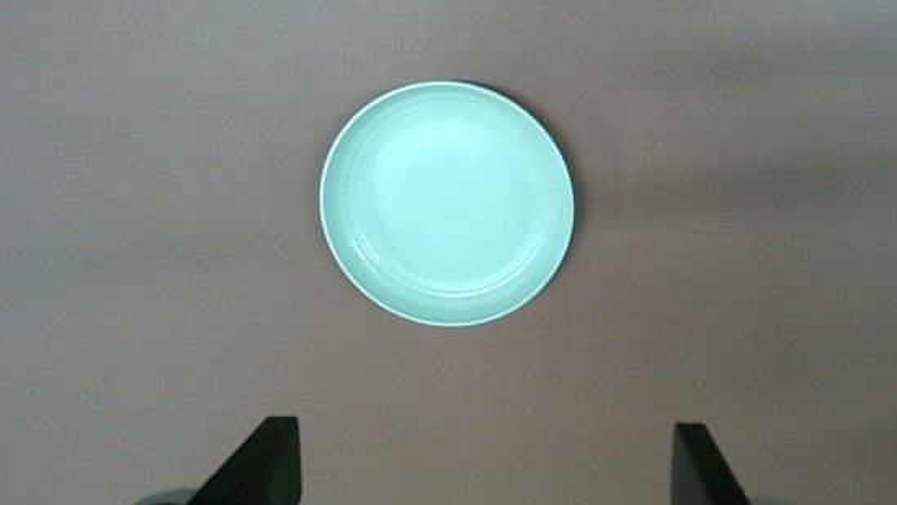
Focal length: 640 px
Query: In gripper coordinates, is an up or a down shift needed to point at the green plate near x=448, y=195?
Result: up
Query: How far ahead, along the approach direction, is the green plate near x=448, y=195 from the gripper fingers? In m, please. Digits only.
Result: 0.356
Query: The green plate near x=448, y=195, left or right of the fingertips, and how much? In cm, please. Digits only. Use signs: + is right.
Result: -5.5
